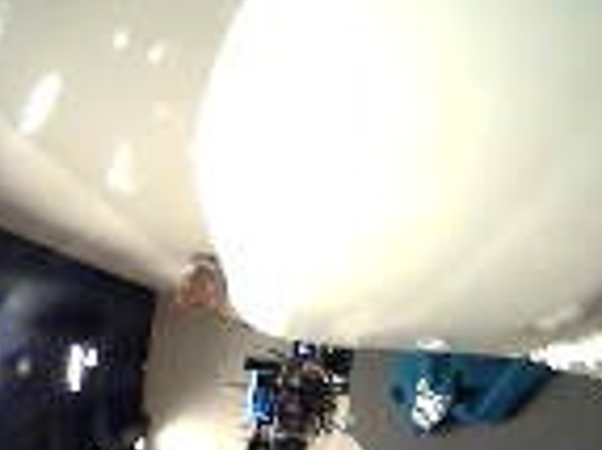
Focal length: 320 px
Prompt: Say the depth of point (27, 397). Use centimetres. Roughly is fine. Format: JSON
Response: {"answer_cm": 250}

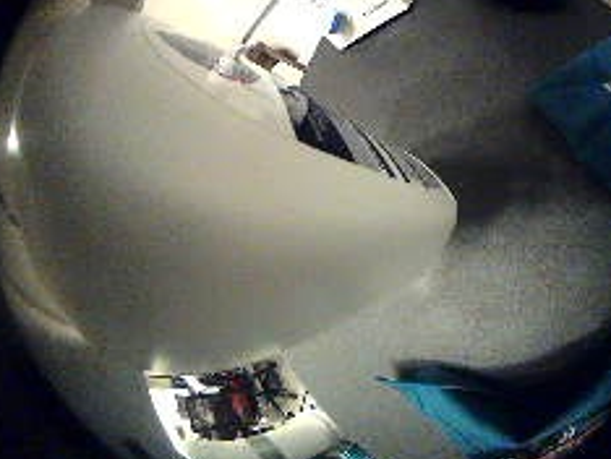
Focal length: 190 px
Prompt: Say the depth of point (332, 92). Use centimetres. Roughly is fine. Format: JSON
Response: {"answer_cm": 28}

